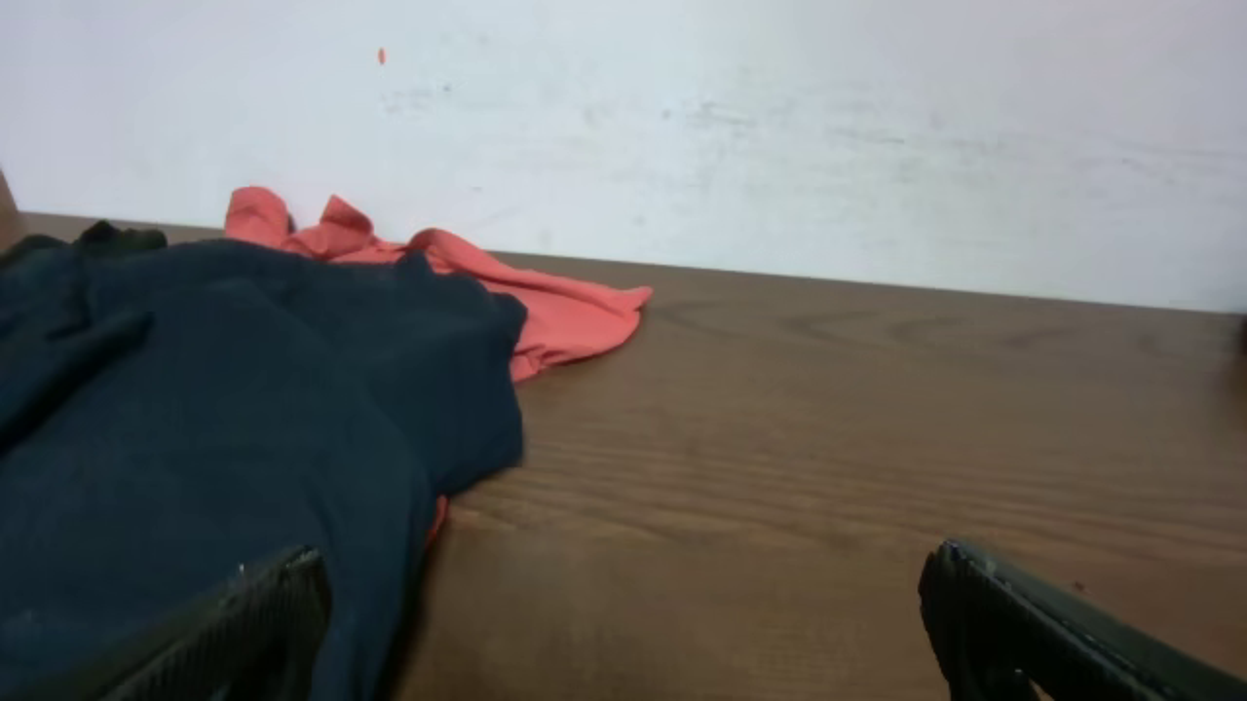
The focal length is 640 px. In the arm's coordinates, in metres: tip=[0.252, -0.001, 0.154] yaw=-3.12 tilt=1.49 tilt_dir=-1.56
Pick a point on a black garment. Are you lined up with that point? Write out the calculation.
Black garment: at (258, 392)
Spot straight below the gripper: below the image
Error right in the image ≈ -0.156 m
Error up in the image ≈ 0.170 m
Image right, in the arm's axes = (cos(yaw), sin(yaw)) = (cos(-3.12), sin(-3.12)) = (-1.000, -0.022)
Image up, in the arm's axes = (-sin(yaw), cos(yaw)) = (0.022, -1.000)
Move = error right · image right + error up · image up = -0.156 · (-1.000, -0.022) + 0.170 · (0.022, -1.000) = (0.160, -0.167) m
New position = tip + move = (0.252, -0.001) + (0.160, -0.167) = (0.412, -0.168) m
Distance to move = √(0.160² + (-0.167)²) = 0.231 m
Lined up (within 0.02 m)? 0.231 ≥ 0.02, so no
